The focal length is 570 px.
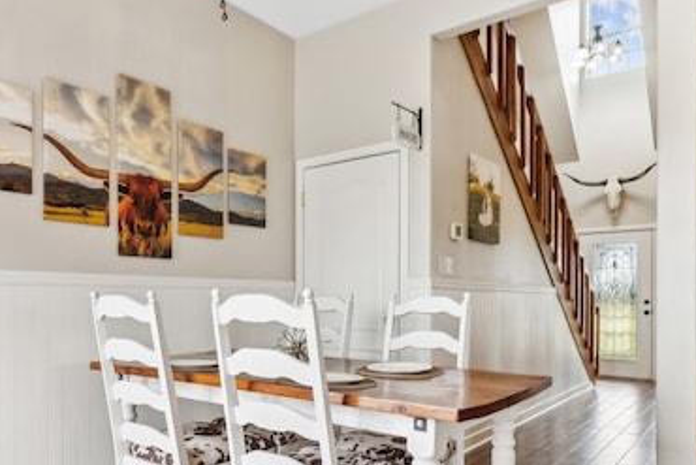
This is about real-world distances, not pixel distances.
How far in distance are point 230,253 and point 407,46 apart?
5.64ft

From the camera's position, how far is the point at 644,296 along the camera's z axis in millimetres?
7372

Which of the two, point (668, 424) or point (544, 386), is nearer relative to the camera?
point (544, 386)

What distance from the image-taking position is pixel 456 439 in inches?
91.3

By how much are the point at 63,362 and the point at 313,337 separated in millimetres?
1728

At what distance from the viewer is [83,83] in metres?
2.85

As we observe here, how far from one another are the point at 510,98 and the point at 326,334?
2.93 m

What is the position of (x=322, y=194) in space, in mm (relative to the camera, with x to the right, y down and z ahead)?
(-188, -247, 4004)

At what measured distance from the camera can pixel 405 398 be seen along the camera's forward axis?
66.1 inches

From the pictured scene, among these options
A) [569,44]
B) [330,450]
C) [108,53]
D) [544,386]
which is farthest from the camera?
[569,44]

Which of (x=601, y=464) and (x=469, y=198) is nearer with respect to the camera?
(x=601, y=464)

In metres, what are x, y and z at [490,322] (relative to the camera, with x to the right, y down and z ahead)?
(1.04, 0.68, 4.28)

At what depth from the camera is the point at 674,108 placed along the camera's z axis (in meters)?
2.88

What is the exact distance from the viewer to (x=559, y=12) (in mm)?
7090

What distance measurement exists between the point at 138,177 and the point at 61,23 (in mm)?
806

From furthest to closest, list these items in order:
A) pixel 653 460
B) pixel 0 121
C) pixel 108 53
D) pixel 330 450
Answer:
pixel 653 460, pixel 108 53, pixel 0 121, pixel 330 450

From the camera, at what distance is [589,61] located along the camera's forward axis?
6573mm

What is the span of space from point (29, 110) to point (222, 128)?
4.04 ft

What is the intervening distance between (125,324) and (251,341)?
97 cm

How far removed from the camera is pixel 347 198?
3.90 m

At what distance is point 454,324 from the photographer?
3.72 meters

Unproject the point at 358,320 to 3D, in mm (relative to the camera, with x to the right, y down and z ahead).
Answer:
(60, 595, 3762)

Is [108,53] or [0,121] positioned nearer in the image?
[0,121]
